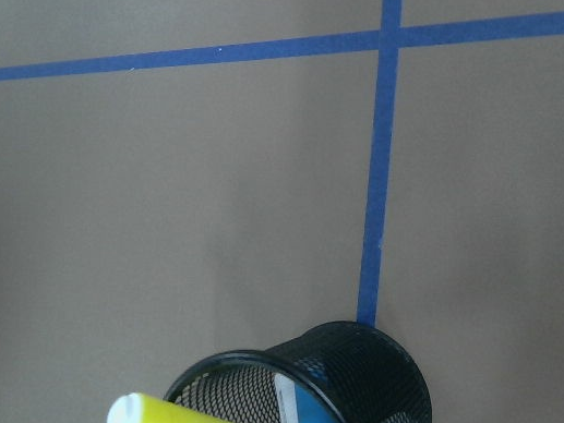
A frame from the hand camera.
Q: The point at (34, 100) closer than 24 centimeters to the lens?
A: Nope
Q: The point at (11, 50) closer than 20 centimeters to the lens?
A: Nope
Q: The point at (83, 136) closer than 70 centimeters to the lens?
A: Yep
Q: The point at (481, 321) closer than 60 centimeters to the lens?
A: Yep
Q: The point at (170, 216) closer than 76 centimeters to the lens?
A: Yep
Q: The point at (376, 337) closer than 10 centimeters to the lens?
A: Nope
